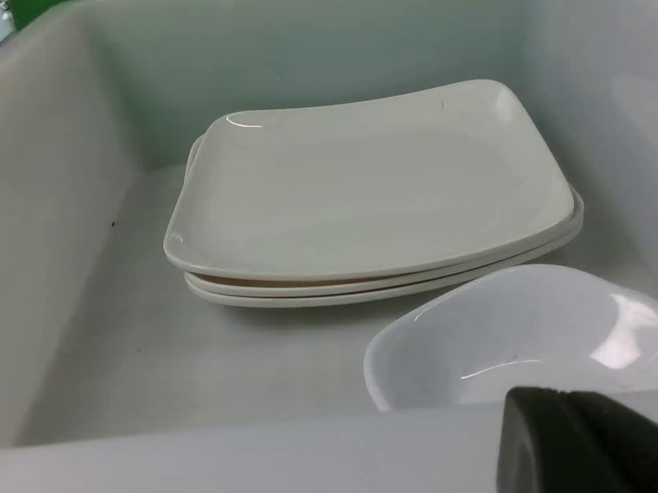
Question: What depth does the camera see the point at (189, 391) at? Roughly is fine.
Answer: Roughly 0.36 m from the viewpoint.

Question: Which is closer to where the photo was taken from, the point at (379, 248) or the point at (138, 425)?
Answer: The point at (138, 425).

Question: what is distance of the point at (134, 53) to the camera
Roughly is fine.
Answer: Somewhere near 0.56 m.

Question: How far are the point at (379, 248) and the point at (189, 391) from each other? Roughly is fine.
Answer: Roughly 0.13 m.

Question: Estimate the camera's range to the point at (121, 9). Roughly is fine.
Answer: I'd estimate 0.54 m.

